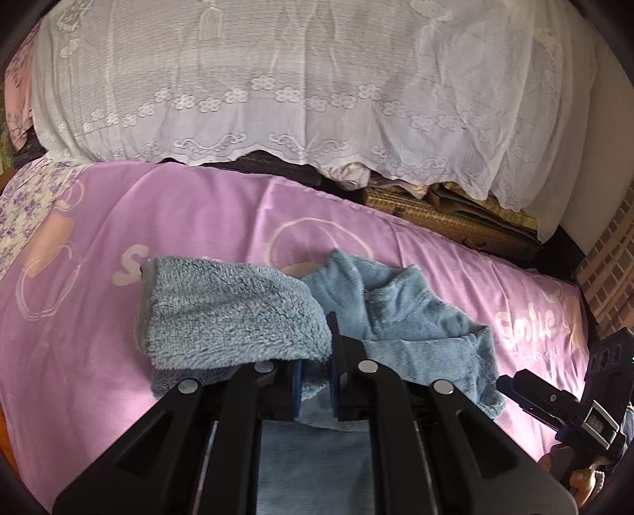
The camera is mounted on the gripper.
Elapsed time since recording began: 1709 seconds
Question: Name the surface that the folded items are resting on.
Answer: A bed with a pinkish-purple printed sheet

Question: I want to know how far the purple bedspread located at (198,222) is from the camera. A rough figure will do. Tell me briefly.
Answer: Estimated at 34cm.

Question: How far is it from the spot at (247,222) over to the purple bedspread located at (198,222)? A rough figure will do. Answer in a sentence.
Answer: I get 8cm.

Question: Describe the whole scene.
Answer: A black two-jawed gripper reaches over a bed covered with a pinkish-purple printed sheet, where fuzzy blue-grey fabric lies partly folded. A white lacy cloth hangs behind the bed, with some items stored beneath it. At the right, part of a hand is visible by a black device.

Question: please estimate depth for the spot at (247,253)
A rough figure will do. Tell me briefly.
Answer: 33cm from the camera.

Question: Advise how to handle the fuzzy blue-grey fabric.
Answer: Pinch an edge gently and lift slowly

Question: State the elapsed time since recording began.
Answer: The elapsed time since recording began is 1709 seconds.

